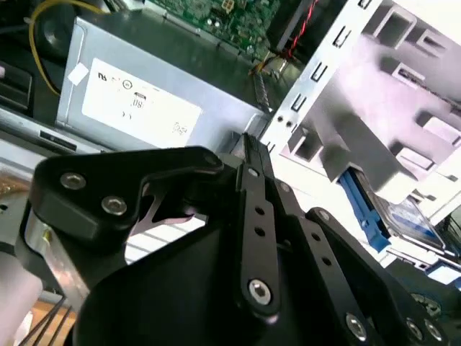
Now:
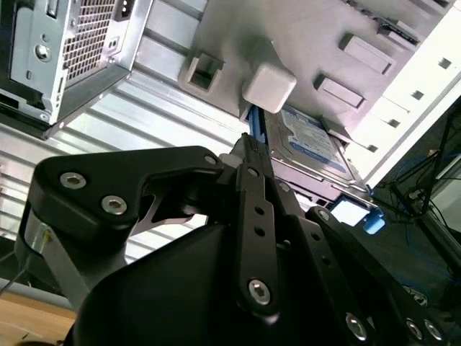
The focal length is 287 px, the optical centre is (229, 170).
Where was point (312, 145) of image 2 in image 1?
[404, 213]
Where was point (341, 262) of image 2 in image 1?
on the gripper
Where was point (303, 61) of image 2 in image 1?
[385, 133]
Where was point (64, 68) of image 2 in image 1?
hidden
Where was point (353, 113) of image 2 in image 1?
[422, 173]
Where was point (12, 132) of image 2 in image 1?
hidden
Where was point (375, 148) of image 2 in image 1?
[434, 198]
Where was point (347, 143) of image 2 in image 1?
[419, 201]
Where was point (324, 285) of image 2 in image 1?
on the gripper
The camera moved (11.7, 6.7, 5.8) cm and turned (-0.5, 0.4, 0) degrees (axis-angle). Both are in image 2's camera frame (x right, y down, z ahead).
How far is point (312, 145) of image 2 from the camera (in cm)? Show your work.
In image 1: (404, 213)
Lens distortion: small
Corrected for the turn = (404, 213) rotated by (0.5, -0.4, 0) degrees = (401, 210)
Shift in x = 401 - 312 = 89 px
Pixels from centre = 401 - 229 = 172 px
Depth = (focal length * move right - pixels from centre * move ahead) / shift = (287 * 11.7 - 172 * 5.8) / 89 = (3357.9 - 997.6) / 89 = 2360.3 / 89 = 26.5 cm
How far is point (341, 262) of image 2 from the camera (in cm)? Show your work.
In image 1: it moves with the camera, so can't triangulate
Depth by eye ≈ 10.6 cm
